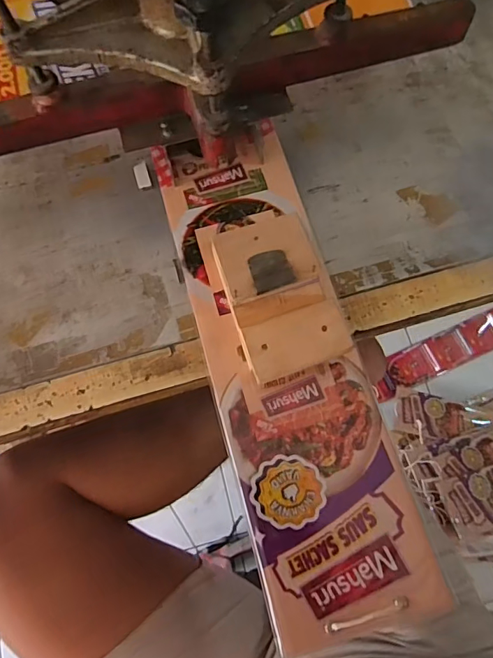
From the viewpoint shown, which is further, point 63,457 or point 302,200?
point 63,457

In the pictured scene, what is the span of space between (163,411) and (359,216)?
306mm

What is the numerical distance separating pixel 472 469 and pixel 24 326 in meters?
1.081

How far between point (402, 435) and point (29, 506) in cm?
97.4

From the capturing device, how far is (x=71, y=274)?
42.1 centimetres

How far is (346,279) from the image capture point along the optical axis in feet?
1.359

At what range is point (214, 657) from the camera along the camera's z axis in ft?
1.616

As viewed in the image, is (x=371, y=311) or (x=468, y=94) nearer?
(x=371, y=311)

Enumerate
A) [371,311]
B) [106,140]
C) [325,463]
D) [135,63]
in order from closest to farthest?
[135,63], [325,463], [371,311], [106,140]

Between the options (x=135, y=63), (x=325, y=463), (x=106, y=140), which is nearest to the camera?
(x=135, y=63)

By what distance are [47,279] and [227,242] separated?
170 millimetres

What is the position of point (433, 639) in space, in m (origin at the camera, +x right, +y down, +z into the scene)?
(0.190, 0.315, 0.470)

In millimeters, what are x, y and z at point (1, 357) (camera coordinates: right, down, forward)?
(-210, 24, 400)

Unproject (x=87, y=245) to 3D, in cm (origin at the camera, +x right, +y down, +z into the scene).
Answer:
(-14.6, -7.7, 43.0)

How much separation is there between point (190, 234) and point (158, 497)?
295mm

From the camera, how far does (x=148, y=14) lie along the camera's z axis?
32.3 cm

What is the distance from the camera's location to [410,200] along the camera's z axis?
0.438m

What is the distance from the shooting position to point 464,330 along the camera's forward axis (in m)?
1.334

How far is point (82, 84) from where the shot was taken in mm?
373

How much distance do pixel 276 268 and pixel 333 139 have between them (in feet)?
0.569

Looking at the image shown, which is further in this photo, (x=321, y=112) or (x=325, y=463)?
(x=321, y=112)

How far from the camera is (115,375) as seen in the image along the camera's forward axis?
0.396 metres

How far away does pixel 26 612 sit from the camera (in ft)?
1.543
